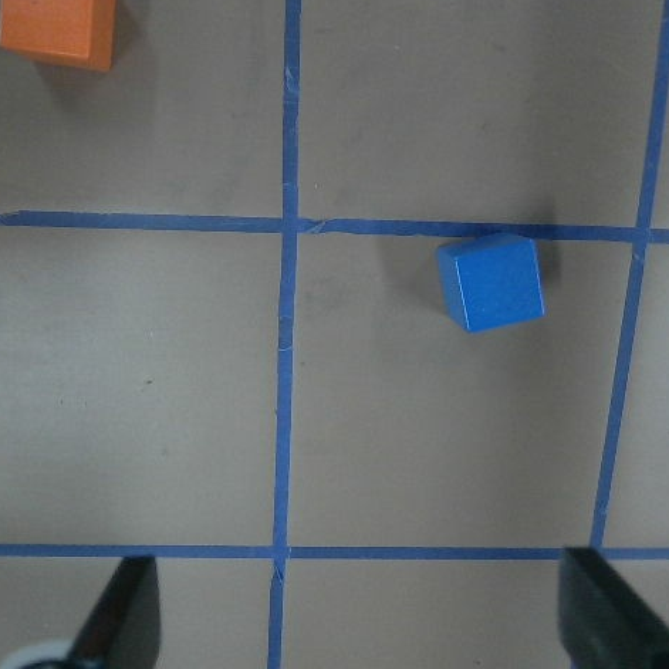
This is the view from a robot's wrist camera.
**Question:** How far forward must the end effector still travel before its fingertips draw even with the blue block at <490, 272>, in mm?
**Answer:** 242

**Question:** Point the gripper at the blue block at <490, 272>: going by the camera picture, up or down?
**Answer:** up

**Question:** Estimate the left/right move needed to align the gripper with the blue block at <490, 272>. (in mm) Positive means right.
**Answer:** 98

